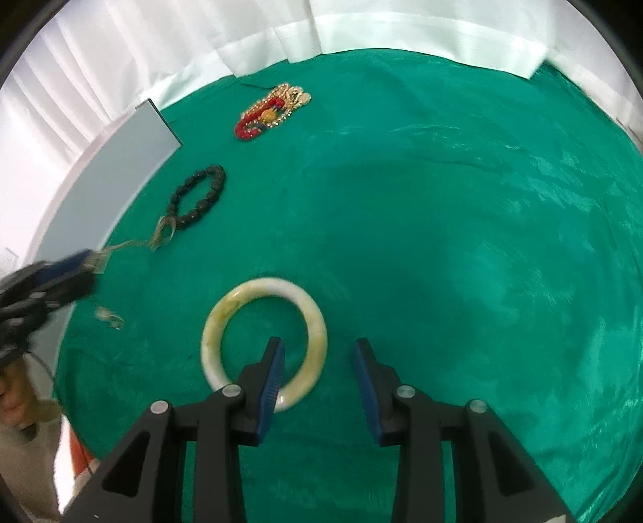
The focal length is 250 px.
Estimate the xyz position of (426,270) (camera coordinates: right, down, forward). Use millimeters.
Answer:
(60, -3, 127)

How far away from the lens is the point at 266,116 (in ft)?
0.753

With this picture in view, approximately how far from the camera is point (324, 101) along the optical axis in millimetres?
230

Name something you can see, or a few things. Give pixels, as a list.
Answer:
- chain (161, 237)
- black bead bracelet (199, 197)
- jade bangle (265, 342)

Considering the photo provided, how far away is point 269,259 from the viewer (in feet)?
0.508

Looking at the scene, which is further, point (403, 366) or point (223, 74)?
point (223, 74)

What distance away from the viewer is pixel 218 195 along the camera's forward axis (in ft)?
0.650

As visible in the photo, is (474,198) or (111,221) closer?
(474,198)

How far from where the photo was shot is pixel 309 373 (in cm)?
11.5

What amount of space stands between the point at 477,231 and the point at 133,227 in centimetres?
33.1

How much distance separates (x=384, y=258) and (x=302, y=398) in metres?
0.089

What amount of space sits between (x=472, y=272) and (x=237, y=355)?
14.3cm

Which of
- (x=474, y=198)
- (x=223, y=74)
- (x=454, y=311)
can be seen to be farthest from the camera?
(x=223, y=74)

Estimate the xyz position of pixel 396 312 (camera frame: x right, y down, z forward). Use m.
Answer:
(0.041, 0.019, 0.122)

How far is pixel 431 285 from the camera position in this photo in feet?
0.403

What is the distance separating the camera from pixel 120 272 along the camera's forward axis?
198 mm

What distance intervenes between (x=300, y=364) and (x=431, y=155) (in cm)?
17.6

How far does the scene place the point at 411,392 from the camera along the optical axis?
0.073 metres
